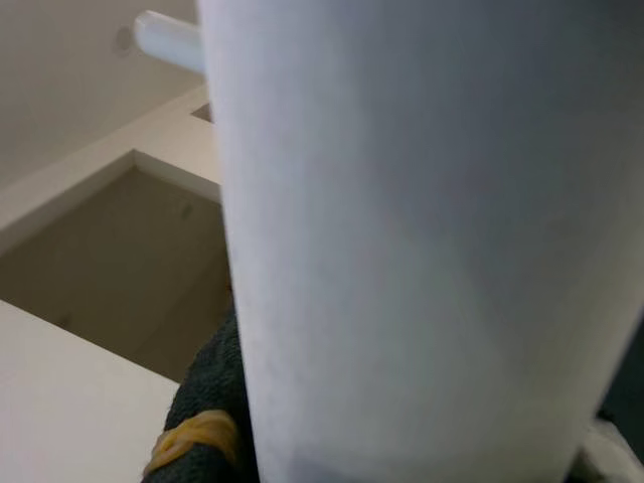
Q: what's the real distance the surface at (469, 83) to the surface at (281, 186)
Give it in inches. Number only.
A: 1.2
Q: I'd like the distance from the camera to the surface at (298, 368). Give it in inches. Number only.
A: 2.4
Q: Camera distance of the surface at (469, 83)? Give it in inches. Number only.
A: 1.8
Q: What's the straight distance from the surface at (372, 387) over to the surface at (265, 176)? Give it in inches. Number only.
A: 1.4
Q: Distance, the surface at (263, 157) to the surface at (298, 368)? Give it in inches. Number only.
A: 1.3
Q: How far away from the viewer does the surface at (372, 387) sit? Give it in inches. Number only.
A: 2.3
